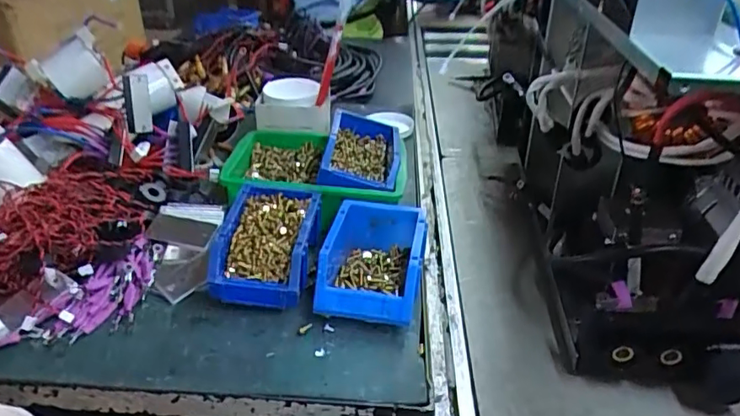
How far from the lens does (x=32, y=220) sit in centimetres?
61.1

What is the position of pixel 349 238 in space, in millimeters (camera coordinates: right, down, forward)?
(-26, 39, 694)

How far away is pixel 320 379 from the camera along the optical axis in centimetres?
53.6

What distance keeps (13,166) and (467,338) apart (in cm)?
61.0

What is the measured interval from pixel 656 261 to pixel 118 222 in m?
0.627

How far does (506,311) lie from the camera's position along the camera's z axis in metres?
0.679

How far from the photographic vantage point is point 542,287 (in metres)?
0.699

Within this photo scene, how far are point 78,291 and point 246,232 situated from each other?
0.193 meters

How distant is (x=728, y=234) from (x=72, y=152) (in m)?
0.819

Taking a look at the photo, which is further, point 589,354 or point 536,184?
point 536,184

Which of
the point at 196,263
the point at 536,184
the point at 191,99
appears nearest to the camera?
the point at 196,263

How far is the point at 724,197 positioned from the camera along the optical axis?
2.069 feet

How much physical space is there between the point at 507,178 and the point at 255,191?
428 millimetres

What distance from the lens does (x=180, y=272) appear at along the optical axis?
2.133 ft

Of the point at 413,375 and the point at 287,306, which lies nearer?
the point at 413,375

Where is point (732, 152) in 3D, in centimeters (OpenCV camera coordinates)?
(35.1, -5.4, 53.2)

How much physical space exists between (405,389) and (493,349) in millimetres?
132

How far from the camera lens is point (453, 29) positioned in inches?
72.65

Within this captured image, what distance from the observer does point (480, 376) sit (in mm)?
573

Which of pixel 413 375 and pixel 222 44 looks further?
pixel 222 44

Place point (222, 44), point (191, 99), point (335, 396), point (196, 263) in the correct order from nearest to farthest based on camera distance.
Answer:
1. point (335, 396)
2. point (196, 263)
3. point (191, 99)
4. point (222, 44)

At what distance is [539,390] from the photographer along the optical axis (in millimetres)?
572

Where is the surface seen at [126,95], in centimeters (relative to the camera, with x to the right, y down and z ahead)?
(-34.1, -15.7, 76.7)
